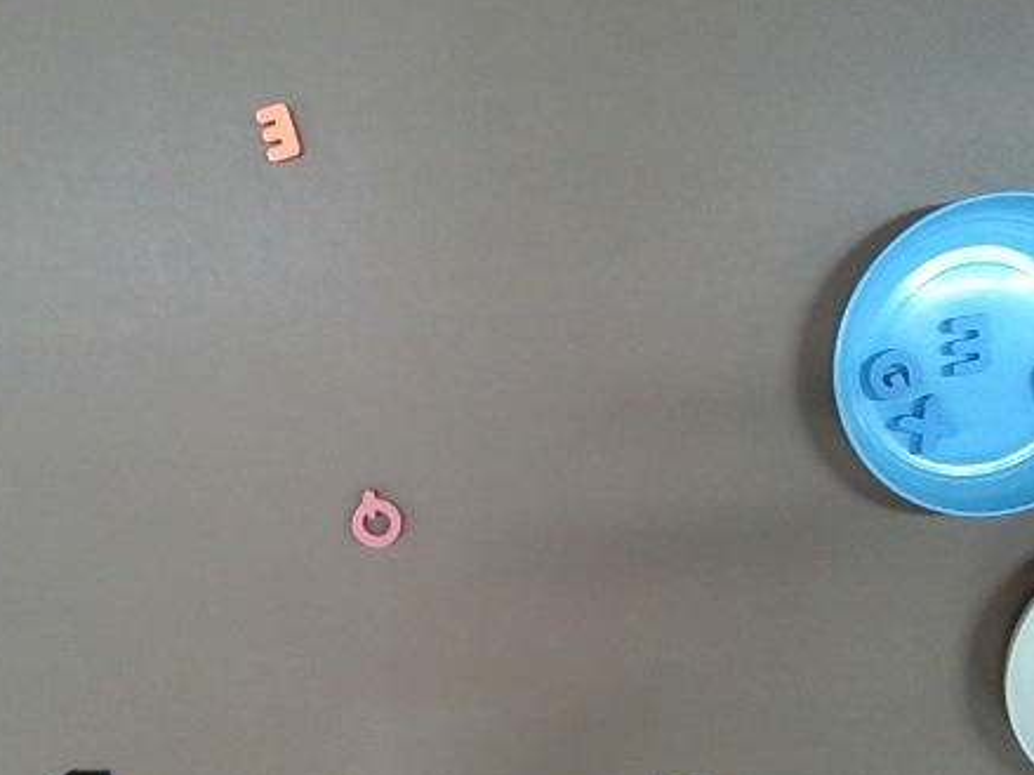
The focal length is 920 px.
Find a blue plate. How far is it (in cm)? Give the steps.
Location: (997, 349)
Opposite edges: (997, 194), (997, 514)
Size in the image = 514 - 194 = 320 px
Actual size: about 19.9 cm
Distance = focal length * actual size / size in the image = 920 * 19.9 / 320 = 57.2 cm
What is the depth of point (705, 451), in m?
0.599
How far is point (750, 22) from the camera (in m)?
0.546
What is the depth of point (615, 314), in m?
0.583
